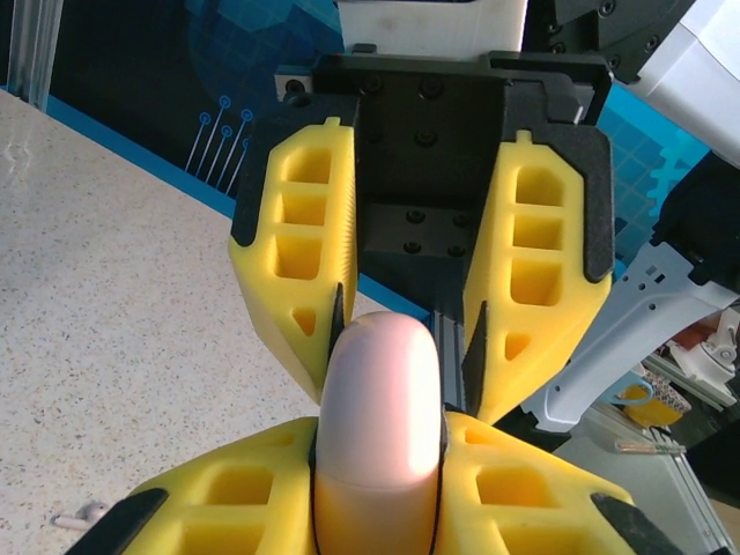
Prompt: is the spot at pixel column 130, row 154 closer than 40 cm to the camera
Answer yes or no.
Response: No.

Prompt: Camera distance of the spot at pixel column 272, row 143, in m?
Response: 0.112 m.

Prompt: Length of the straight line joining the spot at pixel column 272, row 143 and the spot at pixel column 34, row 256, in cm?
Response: 46.6 cm.

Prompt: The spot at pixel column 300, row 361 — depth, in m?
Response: 0.093 m.

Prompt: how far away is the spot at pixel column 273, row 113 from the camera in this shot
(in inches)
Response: 4.6 in.

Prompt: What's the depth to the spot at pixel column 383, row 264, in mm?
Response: 764 mm.

